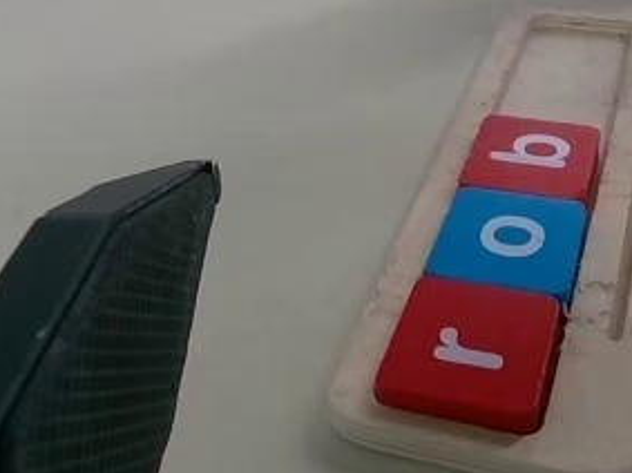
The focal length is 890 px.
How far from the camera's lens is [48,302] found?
0.07 m

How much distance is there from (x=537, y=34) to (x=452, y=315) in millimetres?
143

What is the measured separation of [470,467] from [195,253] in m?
0.09

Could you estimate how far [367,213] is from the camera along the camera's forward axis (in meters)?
0.23

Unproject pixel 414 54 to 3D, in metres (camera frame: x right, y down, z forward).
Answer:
(0.033, -0.061, 0.290)

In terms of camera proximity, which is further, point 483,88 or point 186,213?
point 483,88

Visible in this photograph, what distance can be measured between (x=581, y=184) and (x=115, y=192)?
150 millimetres

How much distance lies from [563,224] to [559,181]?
0.02 m

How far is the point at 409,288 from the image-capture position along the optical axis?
20.0 cm

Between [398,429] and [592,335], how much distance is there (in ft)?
0.15

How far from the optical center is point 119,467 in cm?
7.9

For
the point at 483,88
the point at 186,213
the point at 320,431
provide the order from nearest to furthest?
the point at 186,213
the point at 320,431
the point at 483,88

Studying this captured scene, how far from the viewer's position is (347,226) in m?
0.23

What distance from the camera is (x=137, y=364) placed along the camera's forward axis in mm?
81

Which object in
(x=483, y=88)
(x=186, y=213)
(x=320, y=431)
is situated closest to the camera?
(x=186, y=213)

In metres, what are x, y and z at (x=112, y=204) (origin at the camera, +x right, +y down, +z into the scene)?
(-0.018, -0.003, 0.084)

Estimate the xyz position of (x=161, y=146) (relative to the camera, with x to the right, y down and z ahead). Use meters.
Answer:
(-0.044, -0.027, 0.267)

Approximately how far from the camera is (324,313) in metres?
0.21

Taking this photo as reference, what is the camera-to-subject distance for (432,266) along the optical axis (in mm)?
197

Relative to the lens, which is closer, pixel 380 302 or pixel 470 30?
pixel 380 302

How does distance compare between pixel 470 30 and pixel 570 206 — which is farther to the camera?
pixel 470 30

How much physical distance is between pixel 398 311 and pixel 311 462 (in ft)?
0.13

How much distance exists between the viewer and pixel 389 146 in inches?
9.91
